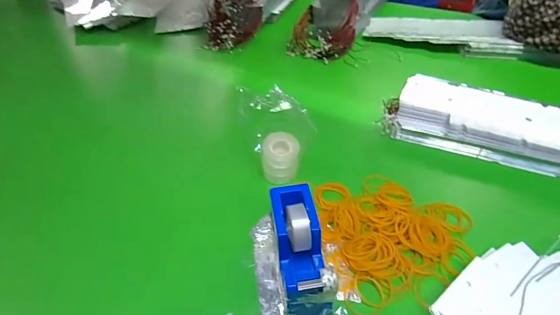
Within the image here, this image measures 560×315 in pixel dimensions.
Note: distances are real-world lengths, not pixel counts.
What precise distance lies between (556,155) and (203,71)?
0.805 metres

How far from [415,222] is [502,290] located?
0.110 m

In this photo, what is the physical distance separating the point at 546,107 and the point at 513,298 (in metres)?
0.341

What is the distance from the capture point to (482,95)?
537mm

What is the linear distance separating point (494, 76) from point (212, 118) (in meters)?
0.735

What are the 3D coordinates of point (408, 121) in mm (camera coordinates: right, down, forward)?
(216, -61, 545)

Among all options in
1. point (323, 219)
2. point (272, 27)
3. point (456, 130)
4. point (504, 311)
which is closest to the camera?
point (504, 311)

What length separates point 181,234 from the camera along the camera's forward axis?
1019 mm

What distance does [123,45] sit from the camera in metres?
0.884

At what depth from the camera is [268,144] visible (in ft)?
1.543

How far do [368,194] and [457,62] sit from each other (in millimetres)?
435

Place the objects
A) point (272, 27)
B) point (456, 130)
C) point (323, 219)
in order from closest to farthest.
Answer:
point (323, 219) → point (456, 130) → point (272, 27)

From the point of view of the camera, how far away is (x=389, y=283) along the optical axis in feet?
1.225

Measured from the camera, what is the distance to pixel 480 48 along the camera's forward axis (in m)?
0.710

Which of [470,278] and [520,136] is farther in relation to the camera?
[520,136]

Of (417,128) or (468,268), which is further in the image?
(417,128)

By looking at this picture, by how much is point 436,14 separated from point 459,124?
1.740 ft

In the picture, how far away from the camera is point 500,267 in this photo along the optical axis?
0.368m

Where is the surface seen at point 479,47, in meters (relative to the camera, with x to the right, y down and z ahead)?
(0.435, -0.240, 0.710)

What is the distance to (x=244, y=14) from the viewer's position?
784 mm

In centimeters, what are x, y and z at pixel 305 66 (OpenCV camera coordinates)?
(5.9, -20.7, 74.3)

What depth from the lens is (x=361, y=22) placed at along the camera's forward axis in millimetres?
809
